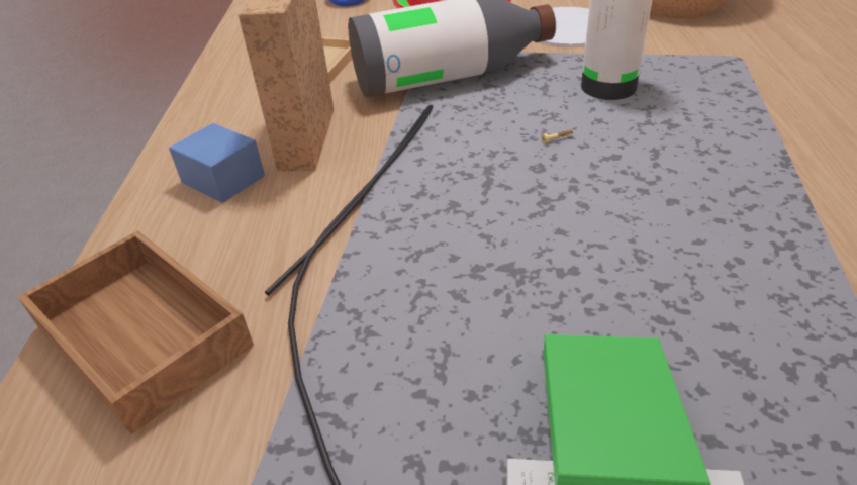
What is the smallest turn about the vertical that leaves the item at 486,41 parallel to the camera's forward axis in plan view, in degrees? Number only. 75
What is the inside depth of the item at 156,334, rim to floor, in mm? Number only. 21
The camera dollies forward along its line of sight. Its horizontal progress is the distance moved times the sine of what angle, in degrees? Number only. 49
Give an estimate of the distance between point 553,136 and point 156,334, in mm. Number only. 292
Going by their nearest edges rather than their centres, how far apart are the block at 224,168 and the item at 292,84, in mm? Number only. 9
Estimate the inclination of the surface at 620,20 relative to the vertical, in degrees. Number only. 0
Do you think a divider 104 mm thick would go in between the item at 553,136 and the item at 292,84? yes
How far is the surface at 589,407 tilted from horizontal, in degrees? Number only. 13
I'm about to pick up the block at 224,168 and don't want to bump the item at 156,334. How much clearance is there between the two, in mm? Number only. 63
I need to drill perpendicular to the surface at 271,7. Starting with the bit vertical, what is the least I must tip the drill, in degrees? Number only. 1
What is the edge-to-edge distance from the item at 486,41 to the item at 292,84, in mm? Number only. 28
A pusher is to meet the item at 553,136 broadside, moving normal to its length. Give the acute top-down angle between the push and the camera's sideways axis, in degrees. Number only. 72
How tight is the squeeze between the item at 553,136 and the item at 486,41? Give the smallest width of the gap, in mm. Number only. 97
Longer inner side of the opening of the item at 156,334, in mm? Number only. 97
